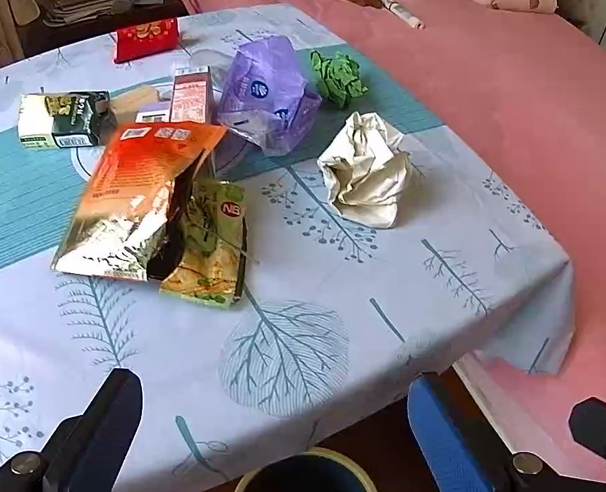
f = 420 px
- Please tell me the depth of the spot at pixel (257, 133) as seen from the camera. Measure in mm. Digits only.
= 376
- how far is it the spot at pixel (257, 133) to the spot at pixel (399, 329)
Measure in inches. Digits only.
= 8.3
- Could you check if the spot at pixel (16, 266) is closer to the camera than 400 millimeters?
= Yes.
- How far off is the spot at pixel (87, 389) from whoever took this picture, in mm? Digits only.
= 258
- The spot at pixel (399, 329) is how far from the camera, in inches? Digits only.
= 12.5
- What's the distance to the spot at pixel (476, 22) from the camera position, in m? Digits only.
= 1.228
